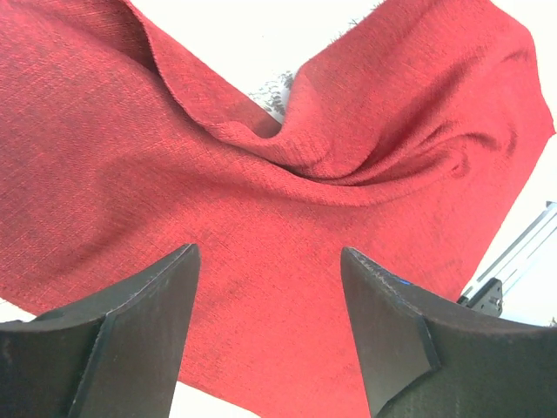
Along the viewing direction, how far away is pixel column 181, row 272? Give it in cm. 12.3 centimetres
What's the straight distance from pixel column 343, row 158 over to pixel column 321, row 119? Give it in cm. 3.9 centimetres
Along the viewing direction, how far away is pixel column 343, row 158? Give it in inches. 10.0 inches
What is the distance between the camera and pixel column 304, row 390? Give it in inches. 12.4 inches
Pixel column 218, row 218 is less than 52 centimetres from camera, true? yes
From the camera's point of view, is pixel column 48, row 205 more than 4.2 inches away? yes
